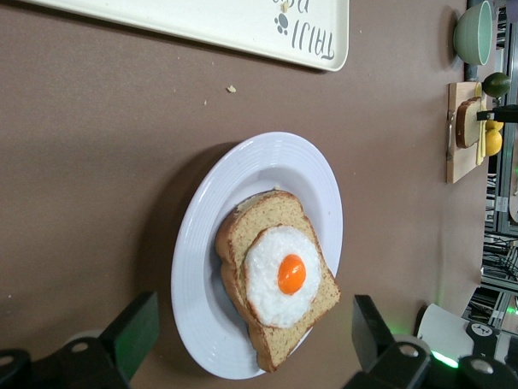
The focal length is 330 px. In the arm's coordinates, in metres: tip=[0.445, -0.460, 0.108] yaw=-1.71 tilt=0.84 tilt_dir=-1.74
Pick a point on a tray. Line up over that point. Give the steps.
Tray: pixel (293, 20)
Spot straight below the gripper: (144, 263)
Gap right in the image ≈ 0.166 m
Gap up in the image ≈ 0.211 m
Image right, in the arm's axes = (cos(yaw), sin(yaw)) = (cos(-1.71), sin(-1.71)) = (-0.139, -0.990)
Image up, in the arm's axes = (-sin(yaw), cos(yaw)) = (0.990, -0.139)
Move = gap right · image right + gap up · image up = 0.166 · (-0.139, -0.990) + 0.211 · (0.990, -0.139) = (0.186, -0.194) m
Goal = tip + move = (0.445, -0.460) + (0.186, -0.194) = (0.631, -0.654) m
Distance to move = √(0.186² + (-0.194)²) = 0.269 m
Lined up before moving (within 0.02 m)? 0.269 ≥ 0.02, so no
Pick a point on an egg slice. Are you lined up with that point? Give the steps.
Egg slice: pixel (282, 260)
Spot straight below the gripper: (144, 263)
Gap right in the image ≈ 0.105 m
Gap up in the image ≈ -0.016 m
Image right, in the arm's axes = (cos(yaw), sin(yaw)) = (cos(-1.71), sin(-1.71)) = (-0.139, -0.990)
Image up, in the arm's axes = (-sin(yaw), cos(yaw)) = (0.990, -0.139)
Move = gap right · image right + gap up · image up = 0.105 · (-0.139, -0.990) + (-0.016) · (0.990, -0.139) = (-0.030, -0.102) m
Goal = tip + move = (0.445, -0.460) + (-0.030, -0.102) = (0.415, -0.562) m
Distance to move = √((-0.030)² + (-0.102)²) = 0.106 m
Lined up (within 0.02 m)? 0.106 ≥ 0.02, so no
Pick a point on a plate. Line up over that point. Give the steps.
Plate: pixel (279, 160)
Spot straight below the gripper: (144, 263)
Gap right in the image ≈ 0.114 m
Gap up in the image ≈ 0.072 m
Image right, in the arm's axes = (cos(yaw), sin(yaw)) = (cos(-1.71), sin(-1.71)) = (-0.139, -0.990)
Image up, in the arm's axes = (-sin(yaw), cos(yaw)) = (0.990, -0.139)
Move = gap right · image right + gap up · image up = 0.114 · (-0.139, -0.990) + 0.072 · (0.990, -0.139) = (0.055, -0.123) m
Goal = tip + move = (0.445, -0.460) + (0.055, -0.123) = (0.500, -0.583) m
Distance to move = √(0.055² + (-0.123)²) = 0.135 m
Lined up before moving (within 0.02 m)? 0.135 ≥ 0.02, so no
